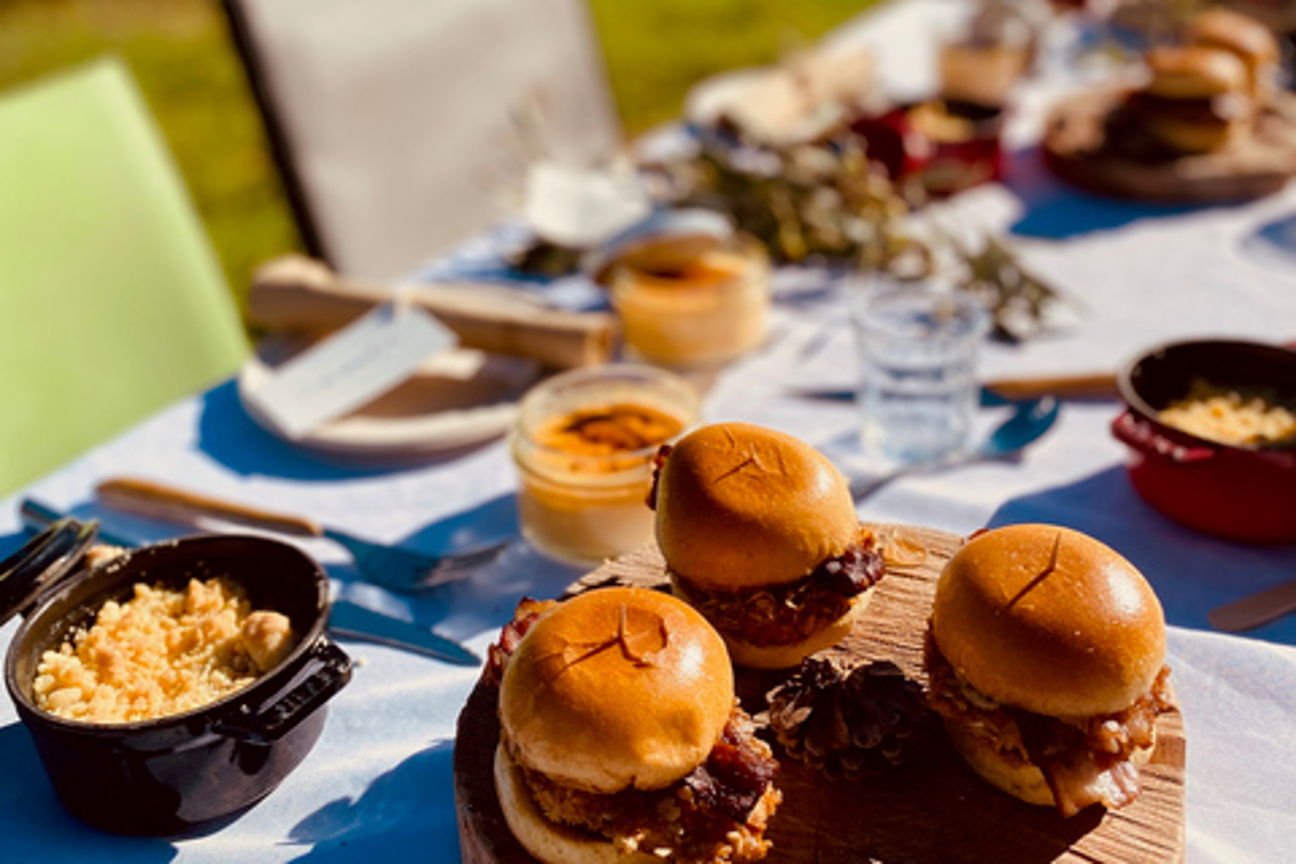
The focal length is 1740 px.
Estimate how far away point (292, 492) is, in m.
0.767
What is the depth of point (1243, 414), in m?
0.698
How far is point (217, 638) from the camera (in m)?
0.603
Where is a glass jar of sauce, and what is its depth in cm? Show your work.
Position in the image: (595, 457)
Endpoints: (546, 554), (641, 365)
Span in pixels = √((641 - 546)² + (554 - 365)²) = 212 px
Physical span ≈ 8.7 cm
Distance = focal length × physical span / span in pixels = 1740 × 8.7 / 212 = 71.4 cm
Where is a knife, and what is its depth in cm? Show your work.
Position in the image: (338, 614)
Endpoints: (20, 506), (479, 662)
Span in pixels = √((479 - 20)² + (662 - 506)²) = 485 px
Physical span ≈ 18.4 cm
Distance = focal length × physical span / span in pixels = 1740 × 18.4 / 485 = 66.0 cm
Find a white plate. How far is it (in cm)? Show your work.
Position in the image: (406, 409)
Endpoints: (244, 406), (517, 403)
Span in pixels = √((517 - 244)² + (406 - 403)²) = 273 px
Physical span ≈ 12.7 cm
Distance = focal length × physical span / span in pixels = 1740 × 12.7 / 273 = 80.9 cm
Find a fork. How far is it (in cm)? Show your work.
Position in the image: (301, 527)
Endpoints: (95, 490), (490, 560)
Span in pixels = √((490 - 95)² + (560 - 490)²) = 401 px
Physical span ≈ 16.0 cm
Distance = focal length × physical span / span in pixels = 1740 × 16.0 / 401 = 69.4 cm
